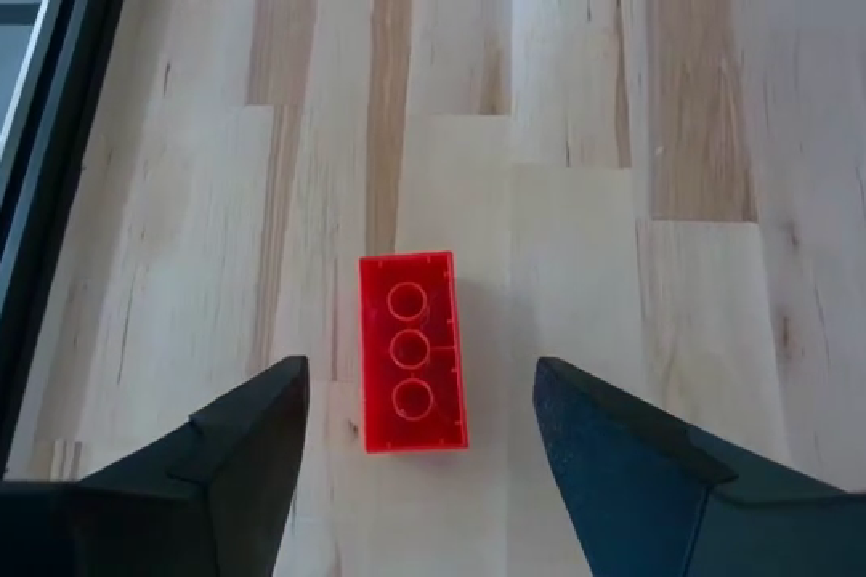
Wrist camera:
Along the tool axis, the red block sits beyond the tool tip by 57 millimetres.
Measured left/right from the fingertips, the red block sits 1 millimetre left.
